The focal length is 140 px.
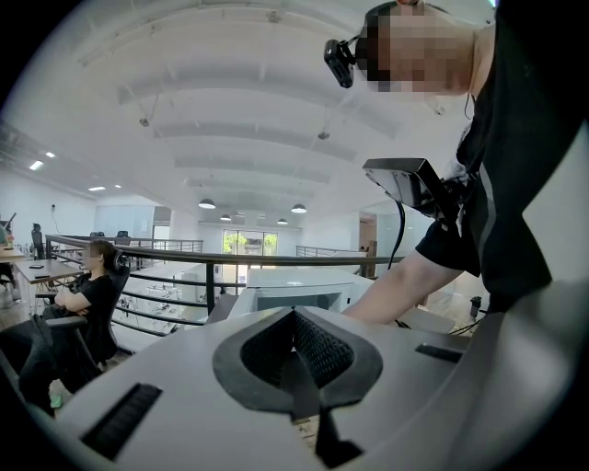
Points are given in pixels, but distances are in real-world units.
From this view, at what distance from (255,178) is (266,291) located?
16.422 feet

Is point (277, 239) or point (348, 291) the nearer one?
point (348, 291)

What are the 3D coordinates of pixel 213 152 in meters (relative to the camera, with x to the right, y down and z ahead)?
(-2.313, -2.460, 3.391)

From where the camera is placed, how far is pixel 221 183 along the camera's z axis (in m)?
4.685

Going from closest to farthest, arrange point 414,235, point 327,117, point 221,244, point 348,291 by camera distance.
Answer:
point 348,291 → point 327,117 → point 414,235 → point 221,244

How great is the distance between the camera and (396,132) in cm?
235.1

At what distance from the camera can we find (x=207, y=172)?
4.043 metres

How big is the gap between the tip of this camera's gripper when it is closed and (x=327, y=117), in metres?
3.527

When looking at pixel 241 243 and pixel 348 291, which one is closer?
pixel 348 291

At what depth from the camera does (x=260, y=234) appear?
6058mm

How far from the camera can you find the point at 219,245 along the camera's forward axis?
562.1cm

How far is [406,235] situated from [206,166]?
6.769 m

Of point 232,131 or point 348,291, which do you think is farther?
point 232,131

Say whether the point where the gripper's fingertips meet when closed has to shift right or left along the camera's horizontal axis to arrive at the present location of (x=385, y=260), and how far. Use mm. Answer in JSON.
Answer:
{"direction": "right", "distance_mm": 906}

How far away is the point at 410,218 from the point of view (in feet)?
11.931

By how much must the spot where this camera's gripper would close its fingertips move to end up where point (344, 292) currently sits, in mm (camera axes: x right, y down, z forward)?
(175, 150, 349)

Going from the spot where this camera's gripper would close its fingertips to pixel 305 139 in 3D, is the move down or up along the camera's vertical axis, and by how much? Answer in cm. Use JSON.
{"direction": "up", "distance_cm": 255.3}

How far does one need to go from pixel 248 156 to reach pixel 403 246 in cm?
565.1

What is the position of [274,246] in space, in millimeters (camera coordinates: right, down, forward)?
(-827, 490, 6180)

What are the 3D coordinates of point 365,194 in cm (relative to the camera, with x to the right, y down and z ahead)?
(193.7, -111.2, 338.8)

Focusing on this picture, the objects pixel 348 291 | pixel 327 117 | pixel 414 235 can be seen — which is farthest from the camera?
pixel 414 235

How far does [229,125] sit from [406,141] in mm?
4054

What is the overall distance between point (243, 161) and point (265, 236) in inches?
127.32

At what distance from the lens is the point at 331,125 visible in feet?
8.554

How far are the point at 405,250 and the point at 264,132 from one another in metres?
5.343

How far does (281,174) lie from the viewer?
4.418m

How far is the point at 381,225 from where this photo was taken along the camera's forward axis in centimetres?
455.2
